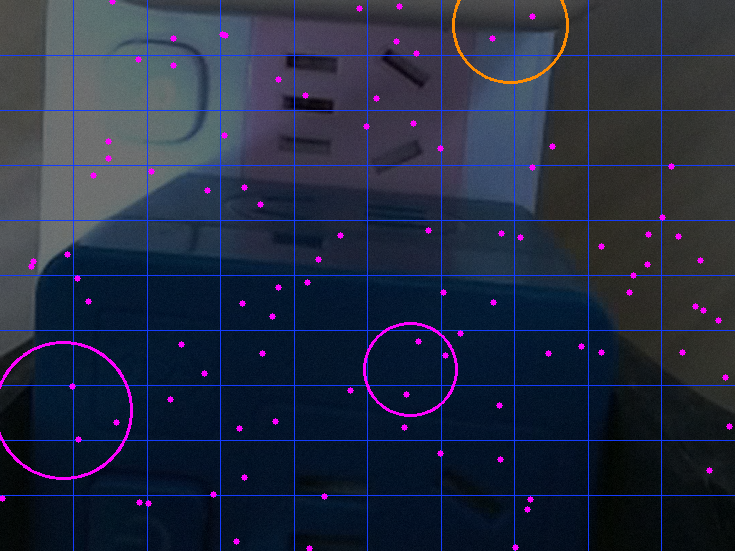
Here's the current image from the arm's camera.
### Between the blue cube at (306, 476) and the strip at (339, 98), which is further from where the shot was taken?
the strip

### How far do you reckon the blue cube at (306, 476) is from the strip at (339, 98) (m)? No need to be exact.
0.07 meters

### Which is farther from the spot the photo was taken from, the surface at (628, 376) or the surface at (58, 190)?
the surface at (58, 190)

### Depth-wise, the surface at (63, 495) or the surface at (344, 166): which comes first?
the surface at (63, 495)

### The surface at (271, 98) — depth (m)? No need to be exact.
0.15 meters

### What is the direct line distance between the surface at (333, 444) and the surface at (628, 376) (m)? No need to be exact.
0.03 meters

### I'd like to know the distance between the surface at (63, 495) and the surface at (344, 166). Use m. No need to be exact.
0.07 meters

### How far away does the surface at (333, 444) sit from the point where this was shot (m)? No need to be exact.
0.11 meters

